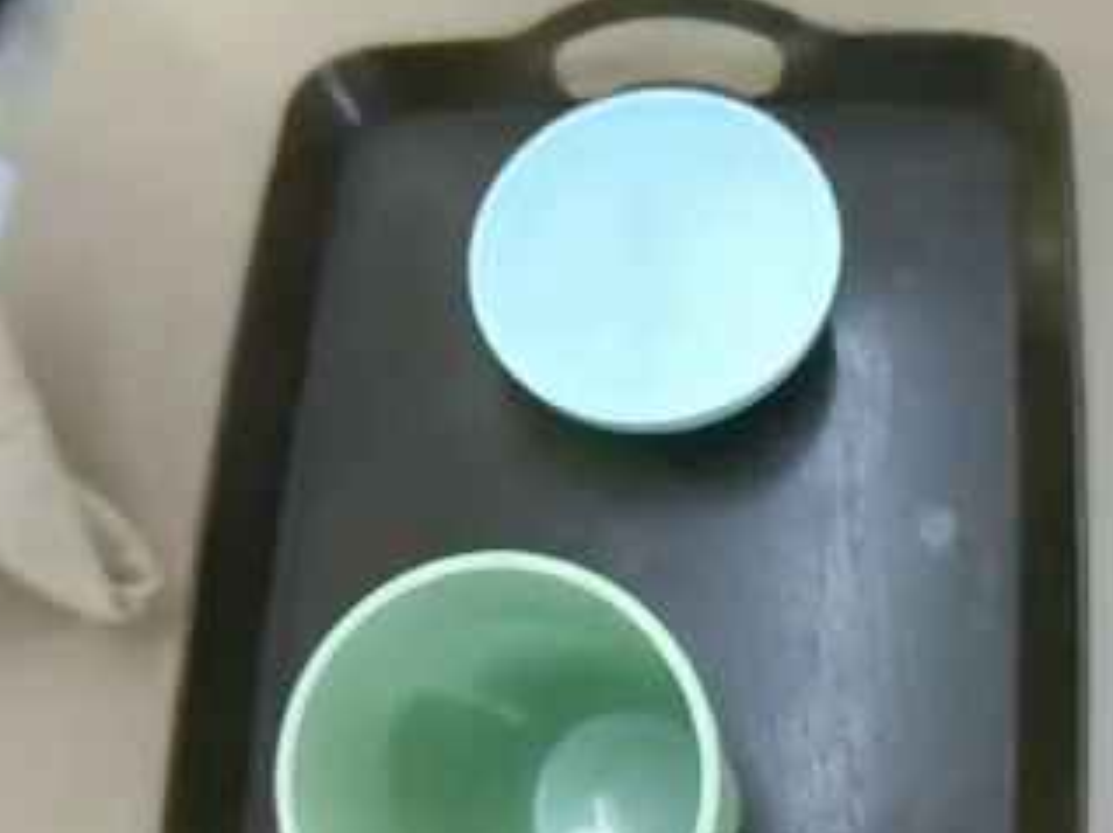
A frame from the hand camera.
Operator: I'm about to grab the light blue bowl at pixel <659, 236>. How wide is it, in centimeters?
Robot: 11.3 cm
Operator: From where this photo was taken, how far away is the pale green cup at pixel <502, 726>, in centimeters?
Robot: 33.4 cm
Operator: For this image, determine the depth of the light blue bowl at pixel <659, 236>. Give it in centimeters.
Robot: 38.6 cm
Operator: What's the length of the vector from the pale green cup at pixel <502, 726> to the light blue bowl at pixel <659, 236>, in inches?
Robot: 6.1 in
